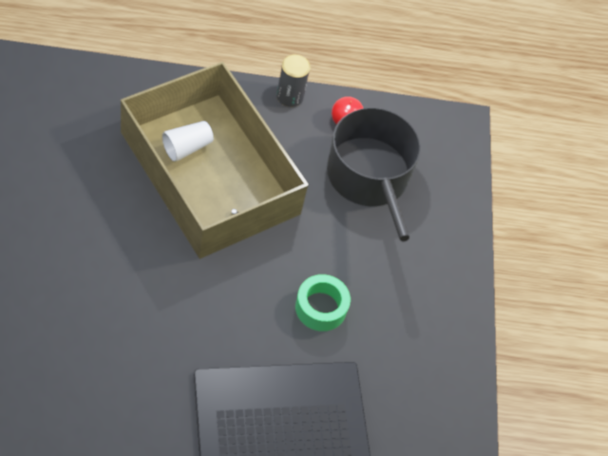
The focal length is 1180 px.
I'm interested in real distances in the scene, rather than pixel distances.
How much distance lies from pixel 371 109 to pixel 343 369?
622 millimetres

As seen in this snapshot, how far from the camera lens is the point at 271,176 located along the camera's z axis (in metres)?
2.710

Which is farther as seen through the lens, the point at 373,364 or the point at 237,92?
the point at 237,92

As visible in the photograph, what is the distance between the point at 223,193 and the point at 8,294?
1.727 ft

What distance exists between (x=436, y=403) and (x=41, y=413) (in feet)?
2.643

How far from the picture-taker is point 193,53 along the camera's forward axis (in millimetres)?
3744

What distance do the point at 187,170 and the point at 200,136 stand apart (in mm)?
84

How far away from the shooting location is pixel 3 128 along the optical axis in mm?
2685

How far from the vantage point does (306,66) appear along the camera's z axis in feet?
8.992

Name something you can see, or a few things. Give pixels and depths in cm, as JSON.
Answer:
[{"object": "pot", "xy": [373, 156], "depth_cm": 277.8}, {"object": "cup", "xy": [186, 140], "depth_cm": 265.4}]

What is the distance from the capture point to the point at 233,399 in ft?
7.864

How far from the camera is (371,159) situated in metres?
2.773

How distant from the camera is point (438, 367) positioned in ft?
8.240

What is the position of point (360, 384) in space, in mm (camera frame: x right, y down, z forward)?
(118, 326, 2466)

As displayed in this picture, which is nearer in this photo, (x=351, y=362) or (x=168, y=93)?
(x=351, y=362)

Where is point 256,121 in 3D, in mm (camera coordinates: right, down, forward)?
(-108, -241, 2673)

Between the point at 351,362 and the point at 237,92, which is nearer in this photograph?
the point at 351,362

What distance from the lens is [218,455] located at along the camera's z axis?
2.330 metres
